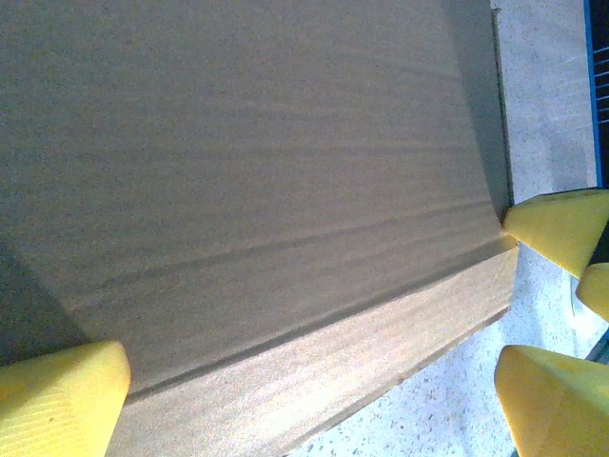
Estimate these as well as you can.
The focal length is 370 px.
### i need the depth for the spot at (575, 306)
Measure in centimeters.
About 47.7 centimeters

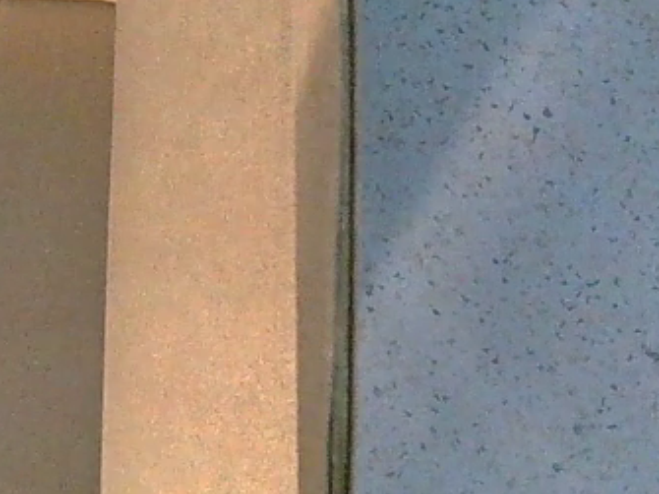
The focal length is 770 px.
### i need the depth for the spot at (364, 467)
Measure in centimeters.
About 29.7 centimeters

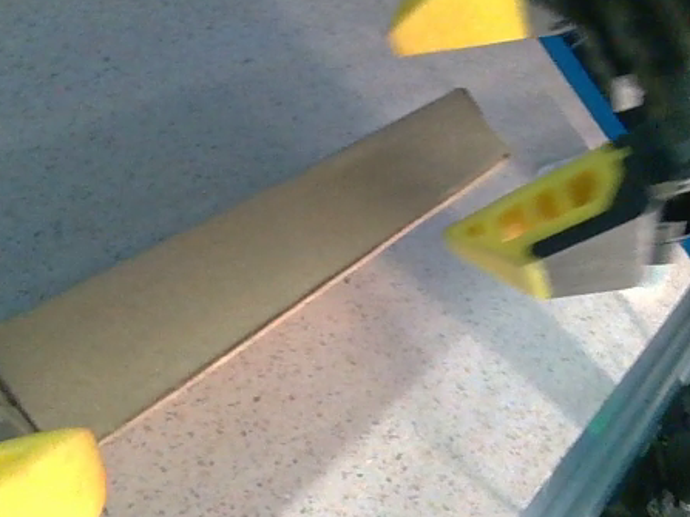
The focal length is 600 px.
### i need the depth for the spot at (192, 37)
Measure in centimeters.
About 47.7 centimeters

